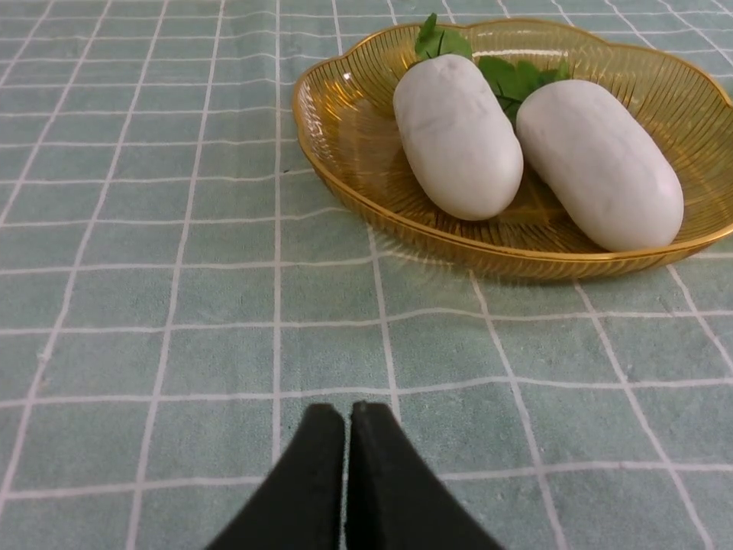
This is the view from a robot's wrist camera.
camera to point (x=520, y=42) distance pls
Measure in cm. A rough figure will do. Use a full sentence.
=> The z-distance from the camera to point (x=520, y=42) is 45 centimetres.
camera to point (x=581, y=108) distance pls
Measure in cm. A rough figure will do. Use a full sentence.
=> The z-distance from the camera to point (x=581, y=108) is 35 centimetres.
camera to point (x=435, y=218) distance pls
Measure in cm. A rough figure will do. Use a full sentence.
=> The z-distance from the camera to point (x=435, y=218) is 36 centimetres.
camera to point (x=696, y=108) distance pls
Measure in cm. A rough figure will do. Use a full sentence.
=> The z-distance from the camera to point (x=696, y=108) is 40 centimetres.
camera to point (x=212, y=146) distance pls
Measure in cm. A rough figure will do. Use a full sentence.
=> The z-distance from the camera to point (x=212, y=146) is 41 centimetres.
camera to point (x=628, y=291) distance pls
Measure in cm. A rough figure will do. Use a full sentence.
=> The z-distance from the camera to point (x=628, y=291) is 33 centimetres.
